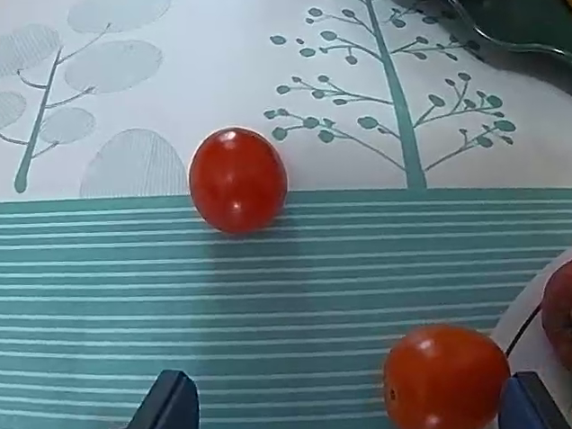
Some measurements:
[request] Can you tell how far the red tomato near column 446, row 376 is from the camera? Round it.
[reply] Approximately 12 cm.
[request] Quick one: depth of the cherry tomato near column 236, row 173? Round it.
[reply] Approximately 14 cm.
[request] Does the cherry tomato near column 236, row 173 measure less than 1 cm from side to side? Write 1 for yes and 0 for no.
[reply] 0
